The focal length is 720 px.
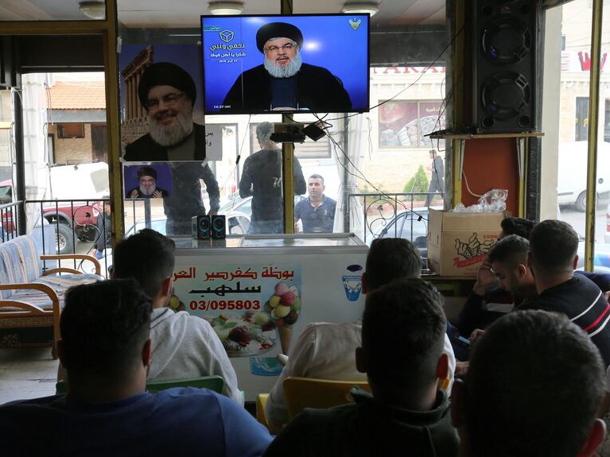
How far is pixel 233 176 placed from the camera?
16.4 ft

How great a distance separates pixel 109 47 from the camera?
4783 millimetres

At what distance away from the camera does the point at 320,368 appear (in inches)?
84.1

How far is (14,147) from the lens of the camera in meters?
7.38

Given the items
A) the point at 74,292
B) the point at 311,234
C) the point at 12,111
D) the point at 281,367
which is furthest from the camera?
the point at 12,111

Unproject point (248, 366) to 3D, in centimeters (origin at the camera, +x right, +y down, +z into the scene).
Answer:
(-30, 73, 377)

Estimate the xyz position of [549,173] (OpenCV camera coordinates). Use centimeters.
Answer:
(167, -38, 491)

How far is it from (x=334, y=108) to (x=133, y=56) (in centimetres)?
144

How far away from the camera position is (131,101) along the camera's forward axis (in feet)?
16.0

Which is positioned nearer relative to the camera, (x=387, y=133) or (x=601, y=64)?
(x=601, y=64)

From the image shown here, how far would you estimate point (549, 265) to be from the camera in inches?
104

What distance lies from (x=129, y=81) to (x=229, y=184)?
97 cm

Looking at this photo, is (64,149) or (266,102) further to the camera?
(64,149)

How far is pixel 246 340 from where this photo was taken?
3.74 m

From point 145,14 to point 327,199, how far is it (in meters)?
1.76

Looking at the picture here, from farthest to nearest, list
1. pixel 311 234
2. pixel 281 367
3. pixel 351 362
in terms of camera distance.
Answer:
1. pixel 311 234
2. pixel 281 367
3. pixel 351 362

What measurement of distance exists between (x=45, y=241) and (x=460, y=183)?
480cm

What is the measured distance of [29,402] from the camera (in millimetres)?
1492

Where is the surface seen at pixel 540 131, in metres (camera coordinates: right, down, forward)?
(1.58, -0.65, 4.81)

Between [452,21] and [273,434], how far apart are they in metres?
3.49

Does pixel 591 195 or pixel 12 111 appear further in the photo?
pixel 12 111

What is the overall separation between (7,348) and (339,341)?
11.4 ft

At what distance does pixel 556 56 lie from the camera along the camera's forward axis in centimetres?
472
